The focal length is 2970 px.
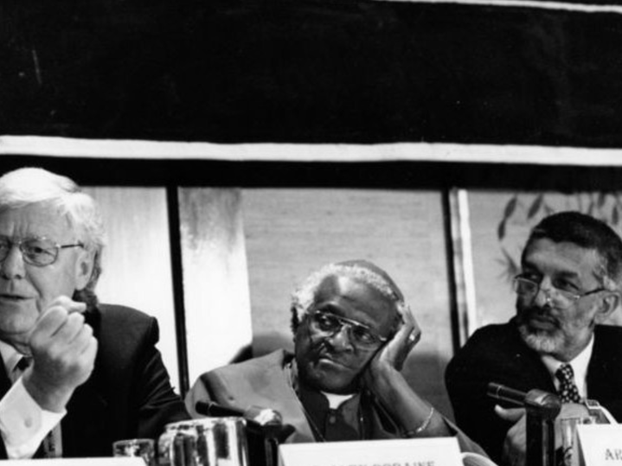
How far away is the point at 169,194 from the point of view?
6.83 meters

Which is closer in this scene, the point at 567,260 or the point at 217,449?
the point at 217,449

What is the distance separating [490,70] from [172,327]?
1120mm

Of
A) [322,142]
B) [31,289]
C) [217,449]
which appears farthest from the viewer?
[322,142]

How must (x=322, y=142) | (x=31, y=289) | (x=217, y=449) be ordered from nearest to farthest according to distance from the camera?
(x=217, y=449)
(x=31, y=289)
(x=322, y=142)

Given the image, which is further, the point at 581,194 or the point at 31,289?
the point at 581,194

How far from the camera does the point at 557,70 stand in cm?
749

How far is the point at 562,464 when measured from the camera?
4.87 metres

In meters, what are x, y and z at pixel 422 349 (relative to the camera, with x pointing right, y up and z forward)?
(0.27, -0.29, 7.29)

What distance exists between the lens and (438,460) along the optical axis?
4.49 metres

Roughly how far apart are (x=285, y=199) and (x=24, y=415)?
200 cm

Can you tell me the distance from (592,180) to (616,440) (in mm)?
3020

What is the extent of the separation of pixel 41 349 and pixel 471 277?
2336 mm

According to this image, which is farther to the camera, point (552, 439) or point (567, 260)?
point (567, 260)

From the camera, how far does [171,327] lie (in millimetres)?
6794

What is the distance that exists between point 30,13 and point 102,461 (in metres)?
2.58

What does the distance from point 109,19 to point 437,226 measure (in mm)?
1268

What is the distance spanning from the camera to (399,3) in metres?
7.19

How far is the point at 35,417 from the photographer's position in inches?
207

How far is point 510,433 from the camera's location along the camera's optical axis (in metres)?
6.49

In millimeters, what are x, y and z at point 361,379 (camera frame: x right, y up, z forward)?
(110, -320, 6495)

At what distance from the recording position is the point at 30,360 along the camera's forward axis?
580 cm

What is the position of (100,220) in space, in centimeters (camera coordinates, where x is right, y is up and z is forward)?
(-43, 2, 610)
